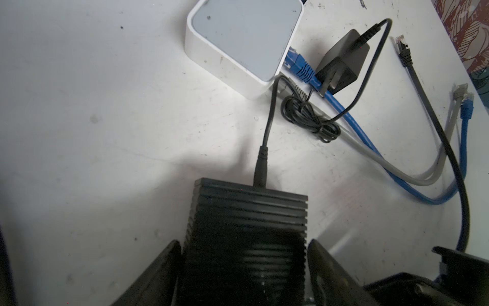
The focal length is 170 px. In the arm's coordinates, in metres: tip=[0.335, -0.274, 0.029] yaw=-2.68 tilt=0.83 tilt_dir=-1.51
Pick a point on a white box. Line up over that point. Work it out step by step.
White box: at (238, 33)
Going straight down, the gripper lands at: (242, 248)
Offset right in the image ≈ -0.006 m
Offset up in the image ≈ 0.128 m
Image right, in the arm's axes = (cos(yaw), sin(yaw)) = (cos(-2.68), sin(-2.68)) = (-0.895, -0.445)
Image up, in the arm's axes = (-sin(yaw), cos(yaw)) = (0.445, -0.895)
Move = offset right × image right + offset up × image up = -0.006 × (-0.895, -0.445) + 0.128 × (0.445, -0.895) = (0.062, -0.112) m
New position = tip + move = (0.335, -0.274) + (0.062, -0.112) = (0.397, -0.386) m
Distance to move = √(0.062² + (-0.112)²) = 0.128 m
Lined up before the move (within 0.02 m)? 0.128 ≥ 0.02, so no
